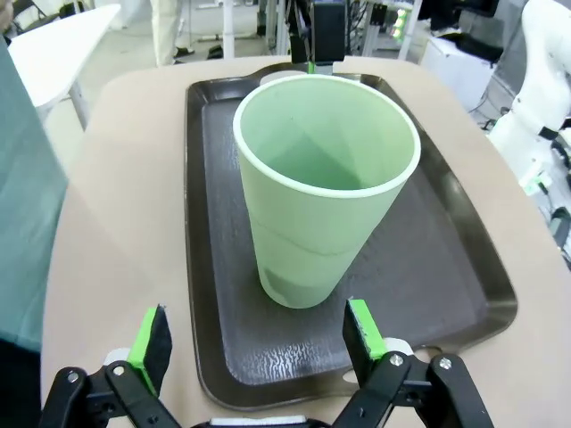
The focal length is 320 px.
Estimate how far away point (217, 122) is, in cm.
38.7
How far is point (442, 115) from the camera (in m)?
0.450
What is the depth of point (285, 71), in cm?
42.4
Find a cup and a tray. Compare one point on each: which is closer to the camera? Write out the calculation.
Cup: at (321, 195), depth ≈ 12.1 cm
Tray: at (428, 268), depth ≈ 28.6 cm
Depths: 12.1 < 28.6
Closer to the camera: cup
